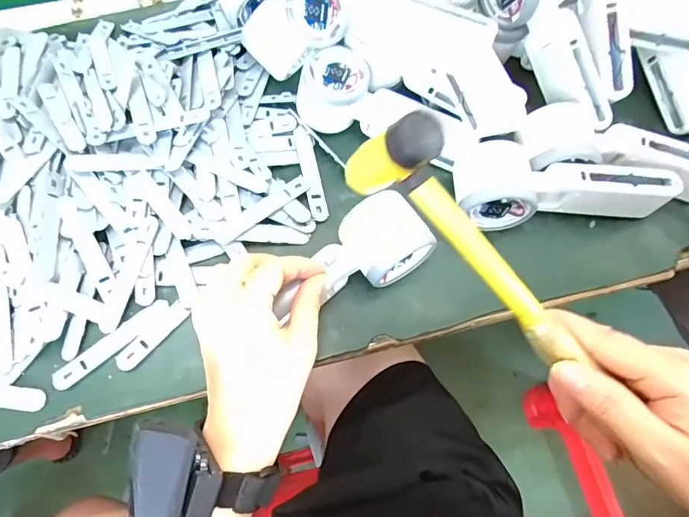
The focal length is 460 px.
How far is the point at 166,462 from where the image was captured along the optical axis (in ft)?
0.724

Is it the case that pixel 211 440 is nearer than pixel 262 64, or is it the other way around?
pixel 211 440

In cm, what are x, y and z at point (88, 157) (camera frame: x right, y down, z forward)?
(-20.9, -8.2, 35.7)

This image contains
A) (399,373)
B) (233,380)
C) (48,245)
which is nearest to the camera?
(233,380)

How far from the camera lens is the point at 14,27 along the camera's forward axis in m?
0.451

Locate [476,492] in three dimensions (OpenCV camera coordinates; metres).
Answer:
(0.117, 0.210, 0.427)

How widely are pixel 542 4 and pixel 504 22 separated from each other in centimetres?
3.4

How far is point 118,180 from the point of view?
14.19 inches

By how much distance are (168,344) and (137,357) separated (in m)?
0.024

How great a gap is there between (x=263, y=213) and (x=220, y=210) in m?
0.036

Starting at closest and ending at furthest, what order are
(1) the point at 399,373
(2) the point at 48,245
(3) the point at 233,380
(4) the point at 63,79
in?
(3) the point at 233,380 < (2) the point at 48,245 < (4) the point at 63,79 < (1) the point at 399,373

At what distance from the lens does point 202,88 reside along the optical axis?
40.0cm

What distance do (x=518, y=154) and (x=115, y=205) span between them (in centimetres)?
33.0

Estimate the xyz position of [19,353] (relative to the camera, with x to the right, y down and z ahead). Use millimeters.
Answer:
(-241, 71, 320)

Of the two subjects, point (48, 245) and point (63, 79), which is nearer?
point (48, 245)

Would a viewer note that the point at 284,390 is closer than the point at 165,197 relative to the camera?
Yes

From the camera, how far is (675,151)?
40.5 cm

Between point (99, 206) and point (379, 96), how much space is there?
0.261 meters

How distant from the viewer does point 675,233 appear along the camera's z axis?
418mm

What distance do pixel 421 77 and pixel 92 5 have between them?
0.360 meters

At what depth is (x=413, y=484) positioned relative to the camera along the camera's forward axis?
419mm

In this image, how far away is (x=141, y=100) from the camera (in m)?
0.381

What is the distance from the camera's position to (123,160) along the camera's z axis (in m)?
0.365
